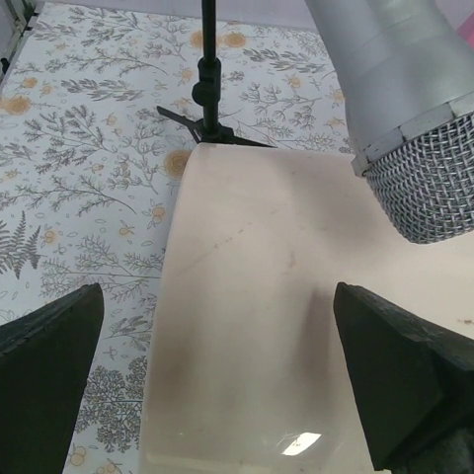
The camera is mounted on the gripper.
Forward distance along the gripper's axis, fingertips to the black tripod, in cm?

about 25.6 centimeters

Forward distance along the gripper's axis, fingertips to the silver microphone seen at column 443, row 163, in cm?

about 0.9 centimeters

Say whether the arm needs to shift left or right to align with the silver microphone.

right

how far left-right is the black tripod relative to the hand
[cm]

1.3 centimeters left

